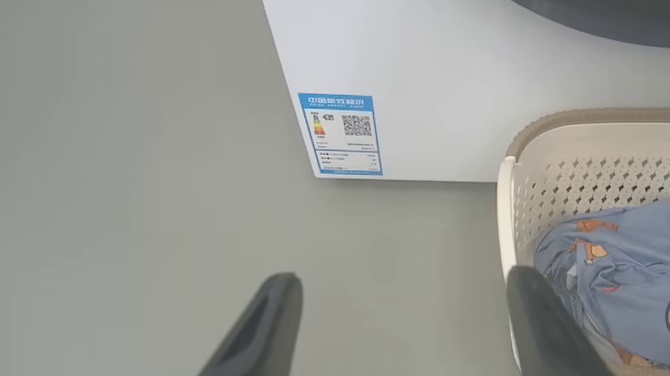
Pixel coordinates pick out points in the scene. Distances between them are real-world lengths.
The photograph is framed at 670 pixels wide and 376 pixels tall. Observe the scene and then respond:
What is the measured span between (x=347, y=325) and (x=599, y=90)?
0.296m

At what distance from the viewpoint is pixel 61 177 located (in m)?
0.635

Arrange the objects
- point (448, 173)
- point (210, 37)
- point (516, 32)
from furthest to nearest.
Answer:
point (210, 37)
point (448, 173)
point (516, 32)

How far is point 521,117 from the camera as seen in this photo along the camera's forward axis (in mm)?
437

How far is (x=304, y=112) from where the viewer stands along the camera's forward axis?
47.9cm

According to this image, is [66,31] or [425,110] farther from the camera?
[66,31]

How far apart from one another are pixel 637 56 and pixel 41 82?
719mm

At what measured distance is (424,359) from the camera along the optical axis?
1.434ft

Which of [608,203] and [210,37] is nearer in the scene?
[608,203]

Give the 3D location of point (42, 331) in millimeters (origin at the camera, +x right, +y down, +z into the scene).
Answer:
(-265, 132, 517)

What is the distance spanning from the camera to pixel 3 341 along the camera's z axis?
1.696 feet

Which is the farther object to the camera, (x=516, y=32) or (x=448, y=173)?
(x=448, y=173)

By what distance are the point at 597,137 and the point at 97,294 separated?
0.479 meters

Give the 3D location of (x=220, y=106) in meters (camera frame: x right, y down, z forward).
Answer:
(-0.137, -0.098, 0.666)

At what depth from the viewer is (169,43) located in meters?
0.759

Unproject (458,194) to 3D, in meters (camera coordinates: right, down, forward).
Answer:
(0.128, 0.007, 0.534)

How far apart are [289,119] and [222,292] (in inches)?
8.82

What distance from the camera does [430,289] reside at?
475 millimetres

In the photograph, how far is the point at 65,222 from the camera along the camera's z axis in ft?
1.944

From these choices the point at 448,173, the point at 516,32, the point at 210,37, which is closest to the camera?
the point at 516,32

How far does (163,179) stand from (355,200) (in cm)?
21.7

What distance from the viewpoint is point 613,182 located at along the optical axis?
43.7 cm

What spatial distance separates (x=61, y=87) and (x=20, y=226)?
0.720ft
